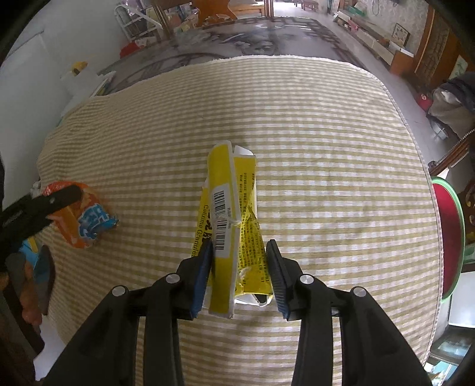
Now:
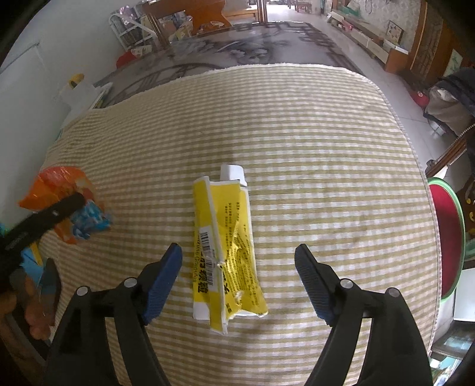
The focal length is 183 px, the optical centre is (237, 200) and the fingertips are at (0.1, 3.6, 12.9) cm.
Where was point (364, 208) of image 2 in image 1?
[367, 198]
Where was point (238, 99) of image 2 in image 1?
[242, 87]
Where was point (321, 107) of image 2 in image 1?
[325, 97]
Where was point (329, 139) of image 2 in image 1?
[333, 128]
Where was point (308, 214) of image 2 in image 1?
[311, 202]
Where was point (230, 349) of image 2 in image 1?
[225, 342]
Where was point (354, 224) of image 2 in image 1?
[357, 214]
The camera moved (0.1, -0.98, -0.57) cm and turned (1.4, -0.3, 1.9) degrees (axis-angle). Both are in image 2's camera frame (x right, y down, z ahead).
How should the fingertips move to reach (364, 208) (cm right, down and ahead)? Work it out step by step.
Match in image 1: (367, 198)
Lens distortion: too large to triangulate
Depth by eye ≈ 15.0 cm
Right of the camera ≈ 12.6 cm
Down from the camera ≈ 0.8 cm
Offset = (right, down, depth) - fingertips = (12.6, 0.8, 15.0) - (0.1, 3.6, 12.9) = (12.5, -2.8, 2.1) cm
Between the fingers? no
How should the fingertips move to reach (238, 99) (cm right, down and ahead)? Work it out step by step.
Match in image 1: (242, 87)
Lens distortion: too large to triangulate
Depth by eye ≈ 22.7 cm
Right of the camera ≈ 0.1 cm
Down from the camera ≈ -13.9 cm
Offset = (right, down, depth) - fingertips = (0.1, -13.9, 22.7) - (0.1, 3.6, 12.9) = (0.0, -17.5, 9.8) cm
Between the fingers? no
